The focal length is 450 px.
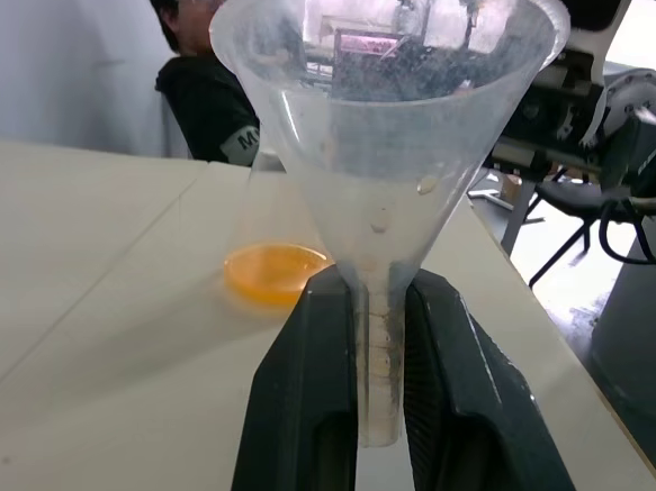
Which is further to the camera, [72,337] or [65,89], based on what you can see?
[65,89]

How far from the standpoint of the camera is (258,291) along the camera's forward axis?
34.4 cm

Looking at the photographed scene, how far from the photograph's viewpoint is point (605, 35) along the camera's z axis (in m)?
0.17

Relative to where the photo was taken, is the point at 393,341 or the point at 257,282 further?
the point at 257,282

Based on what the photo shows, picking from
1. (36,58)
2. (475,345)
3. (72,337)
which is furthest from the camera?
(36,58)

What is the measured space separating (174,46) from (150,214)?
590mm

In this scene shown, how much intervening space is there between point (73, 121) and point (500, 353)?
99.2 centimetres

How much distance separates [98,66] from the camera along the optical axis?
0.90m

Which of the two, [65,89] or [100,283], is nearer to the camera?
[100,283]

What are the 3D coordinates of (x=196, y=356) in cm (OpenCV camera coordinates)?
(-8.6, 7.3, 28.9)

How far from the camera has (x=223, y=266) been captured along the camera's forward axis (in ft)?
1.26

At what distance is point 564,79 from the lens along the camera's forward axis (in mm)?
185

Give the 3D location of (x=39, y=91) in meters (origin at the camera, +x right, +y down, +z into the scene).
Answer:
(-0.514, -0.276, 0.800)

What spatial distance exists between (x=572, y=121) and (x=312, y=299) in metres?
0.17

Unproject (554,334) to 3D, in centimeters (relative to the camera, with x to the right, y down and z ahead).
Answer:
(18.0, 7.1, 34.4)

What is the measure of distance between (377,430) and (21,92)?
3.017 feet

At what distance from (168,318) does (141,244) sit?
119 millimetres

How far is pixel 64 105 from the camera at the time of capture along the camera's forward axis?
84.6 centimetres

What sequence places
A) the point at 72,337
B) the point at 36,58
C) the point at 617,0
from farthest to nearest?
the point at 36,58 → the point at 72,337 → the point at 617,0

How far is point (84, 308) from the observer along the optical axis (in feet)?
1.05

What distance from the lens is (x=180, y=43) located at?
2.928 ft

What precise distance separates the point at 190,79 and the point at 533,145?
2.568 ft

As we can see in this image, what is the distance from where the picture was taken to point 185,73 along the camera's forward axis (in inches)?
33.46
